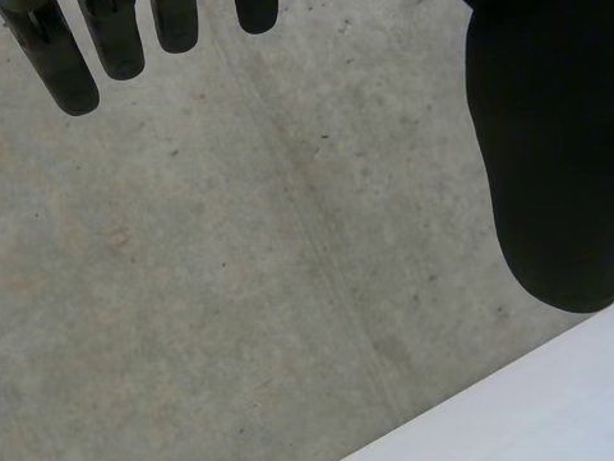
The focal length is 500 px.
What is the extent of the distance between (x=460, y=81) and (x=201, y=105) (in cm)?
40.9

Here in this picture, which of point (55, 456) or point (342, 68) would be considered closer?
point (55, 456)

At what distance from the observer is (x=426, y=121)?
782 mm

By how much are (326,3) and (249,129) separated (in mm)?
234

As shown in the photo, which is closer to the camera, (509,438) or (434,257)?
(509,438)

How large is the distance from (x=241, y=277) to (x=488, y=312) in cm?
37.8

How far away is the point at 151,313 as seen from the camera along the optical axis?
2.196 ft

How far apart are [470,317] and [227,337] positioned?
14.35 inches

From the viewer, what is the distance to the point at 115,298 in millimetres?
660

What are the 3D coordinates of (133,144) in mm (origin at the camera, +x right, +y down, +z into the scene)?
(-242, -119, 681)

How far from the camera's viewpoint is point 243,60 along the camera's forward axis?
72.6 centimetres

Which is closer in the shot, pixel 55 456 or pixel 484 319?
pixel 55 456

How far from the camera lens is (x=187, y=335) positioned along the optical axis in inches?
26.67

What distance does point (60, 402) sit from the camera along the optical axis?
63.5cm

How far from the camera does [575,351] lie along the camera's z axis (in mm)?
723

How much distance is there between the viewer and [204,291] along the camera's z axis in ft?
2.25

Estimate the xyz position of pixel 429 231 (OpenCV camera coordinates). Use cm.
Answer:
(18.3, 0.2, 76.8)

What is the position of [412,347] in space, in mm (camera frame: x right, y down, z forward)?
(154, 172, 748)

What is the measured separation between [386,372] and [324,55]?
477mm

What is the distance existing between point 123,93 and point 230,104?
0.15 meters

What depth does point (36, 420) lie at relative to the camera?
627 mm
